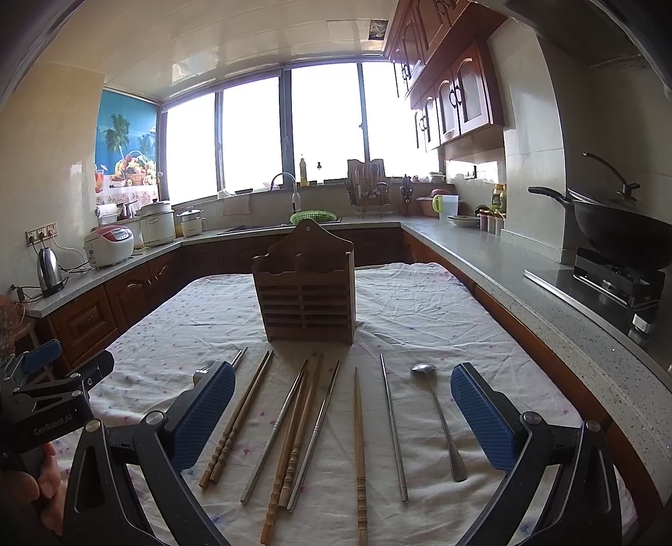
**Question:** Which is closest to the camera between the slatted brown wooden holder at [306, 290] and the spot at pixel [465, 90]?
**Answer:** the slatted brown wooden holder at [306, 290]

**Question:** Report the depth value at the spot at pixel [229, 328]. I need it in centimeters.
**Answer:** about 45.9 cm

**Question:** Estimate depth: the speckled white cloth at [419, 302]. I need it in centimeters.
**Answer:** about 51.5 cm

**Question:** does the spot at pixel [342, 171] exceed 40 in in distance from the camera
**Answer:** yes

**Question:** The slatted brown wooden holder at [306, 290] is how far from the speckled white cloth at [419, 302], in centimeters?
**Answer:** about 25.6 cm

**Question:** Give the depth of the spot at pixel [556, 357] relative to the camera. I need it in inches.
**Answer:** about 10.1 in

